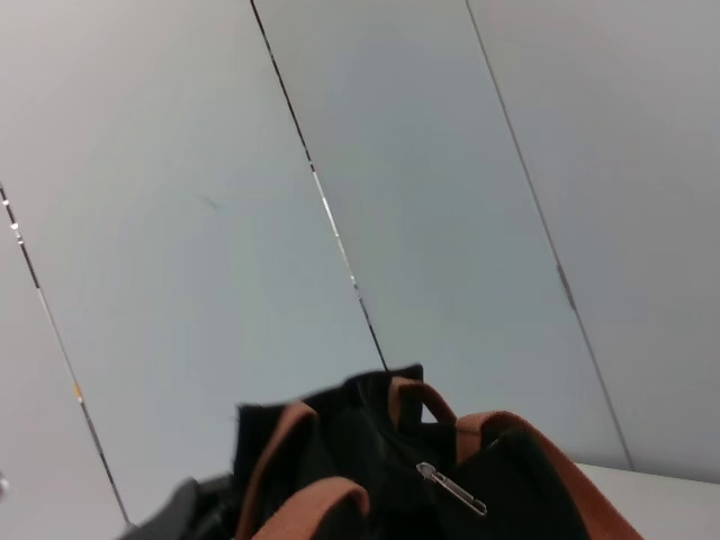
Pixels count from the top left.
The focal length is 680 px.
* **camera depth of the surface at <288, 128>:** 100.3 cm
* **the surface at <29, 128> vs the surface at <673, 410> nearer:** the surface at <673, 410>
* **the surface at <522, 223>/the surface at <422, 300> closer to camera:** the surface at <522, 223>
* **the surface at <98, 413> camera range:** 83.8 cm
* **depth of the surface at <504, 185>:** 76.5 cm
